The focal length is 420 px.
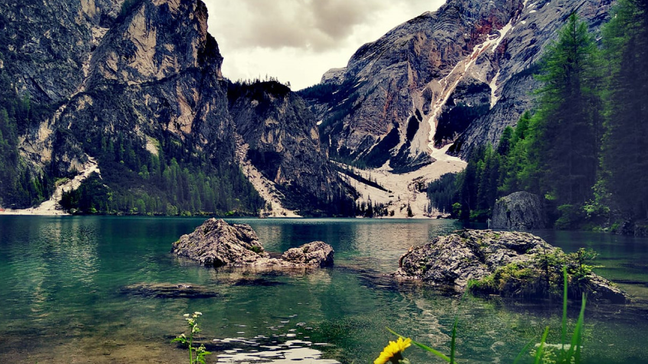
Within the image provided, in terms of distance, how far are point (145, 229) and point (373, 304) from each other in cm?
6966

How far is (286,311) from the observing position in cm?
1694

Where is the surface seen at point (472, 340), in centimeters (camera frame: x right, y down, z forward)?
(444, 476, 1260)

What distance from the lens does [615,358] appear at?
1049 cm

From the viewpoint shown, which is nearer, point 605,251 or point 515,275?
point 515,275

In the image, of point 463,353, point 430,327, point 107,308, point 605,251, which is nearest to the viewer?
point 463,353

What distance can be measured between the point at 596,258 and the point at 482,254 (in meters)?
10.4

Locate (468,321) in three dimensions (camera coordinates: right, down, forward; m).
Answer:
(5.07, 4.95, 14.80)

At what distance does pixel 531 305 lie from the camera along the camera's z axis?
17467 mm

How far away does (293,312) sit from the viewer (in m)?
16.7

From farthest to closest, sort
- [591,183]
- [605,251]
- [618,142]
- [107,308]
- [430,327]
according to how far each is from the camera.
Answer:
[591,183] > [618,142] > [605,251] > [107,308] > [430,327]

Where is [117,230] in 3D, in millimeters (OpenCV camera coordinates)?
(-37496, 8794, 74682)

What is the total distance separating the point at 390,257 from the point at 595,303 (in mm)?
20459

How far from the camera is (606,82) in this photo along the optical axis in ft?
181

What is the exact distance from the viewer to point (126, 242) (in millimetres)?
49853

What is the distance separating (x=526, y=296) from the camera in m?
18.9

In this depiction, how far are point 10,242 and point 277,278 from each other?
3849 cm

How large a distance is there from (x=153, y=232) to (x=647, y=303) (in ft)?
219

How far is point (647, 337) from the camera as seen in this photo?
484 inches

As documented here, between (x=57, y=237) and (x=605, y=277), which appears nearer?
(x=605, y=277)

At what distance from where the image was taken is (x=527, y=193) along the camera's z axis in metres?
67.0

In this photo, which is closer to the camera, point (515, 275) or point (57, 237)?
point (515, 275)

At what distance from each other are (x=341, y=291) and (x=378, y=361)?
1992 centimetres
